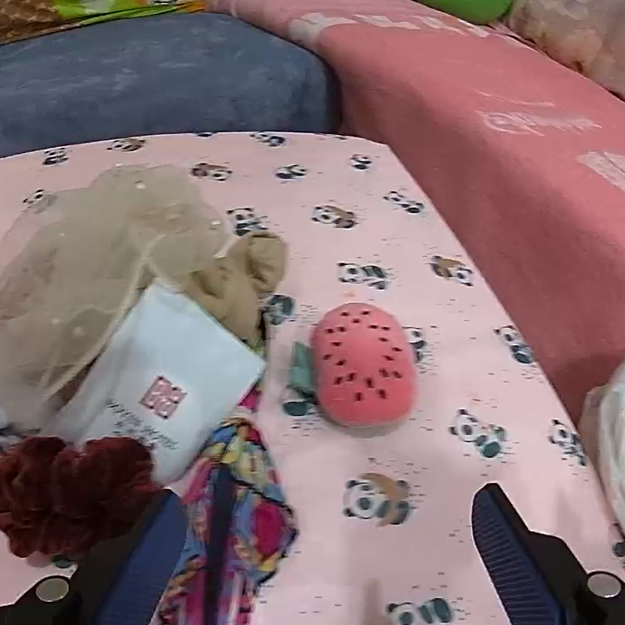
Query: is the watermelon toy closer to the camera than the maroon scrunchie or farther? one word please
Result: farther
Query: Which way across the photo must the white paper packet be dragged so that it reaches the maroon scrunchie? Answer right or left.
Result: left
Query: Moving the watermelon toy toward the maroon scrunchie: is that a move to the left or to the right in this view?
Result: left
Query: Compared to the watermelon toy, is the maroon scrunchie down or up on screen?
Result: down
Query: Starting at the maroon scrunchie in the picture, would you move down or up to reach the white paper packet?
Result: up
